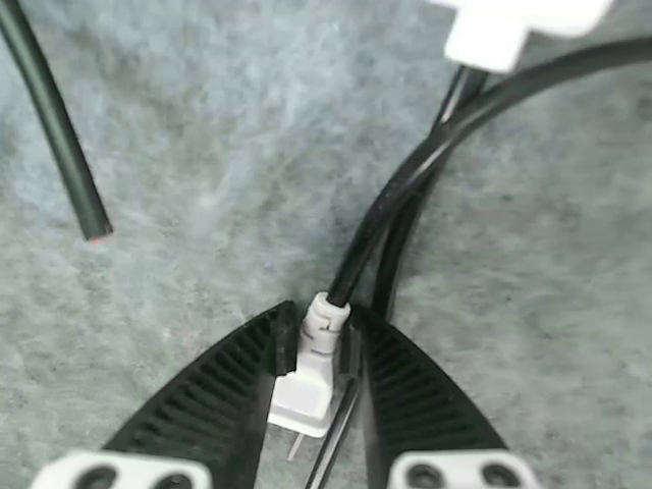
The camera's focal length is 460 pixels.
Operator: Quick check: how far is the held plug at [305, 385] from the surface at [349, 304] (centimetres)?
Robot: The distance is about 2.6 cm.
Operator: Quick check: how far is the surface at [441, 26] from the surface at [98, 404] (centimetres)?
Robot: The distance is about 13.9 cm.
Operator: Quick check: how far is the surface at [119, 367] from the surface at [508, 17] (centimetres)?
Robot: The distance is about 12.8 cm.
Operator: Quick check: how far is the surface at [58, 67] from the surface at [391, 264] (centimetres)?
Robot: The distance is about 8.1 cm.
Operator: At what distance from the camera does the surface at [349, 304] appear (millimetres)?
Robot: Estimated at 115 mm.
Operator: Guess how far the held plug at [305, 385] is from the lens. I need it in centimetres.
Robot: That's 12.1 cm.
